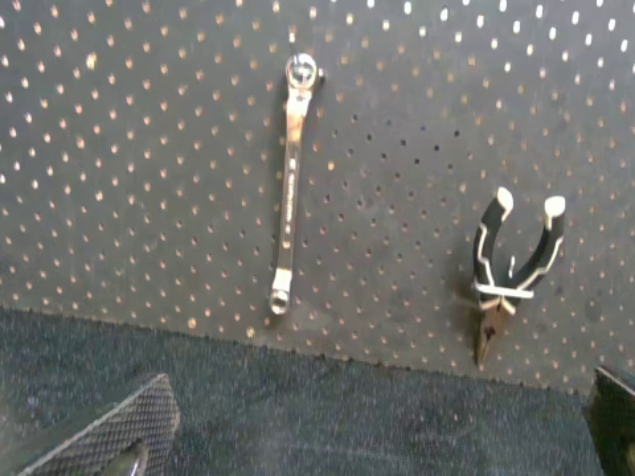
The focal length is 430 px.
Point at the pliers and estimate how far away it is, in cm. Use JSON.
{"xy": [504, 290], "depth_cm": 31.8}
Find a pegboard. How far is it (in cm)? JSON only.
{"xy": [615, 105], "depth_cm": 31.1}
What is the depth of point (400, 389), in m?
0.361
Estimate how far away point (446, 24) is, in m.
0.297
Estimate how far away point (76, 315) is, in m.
0.379
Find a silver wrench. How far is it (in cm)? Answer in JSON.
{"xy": [304, 74], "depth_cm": 29.0}
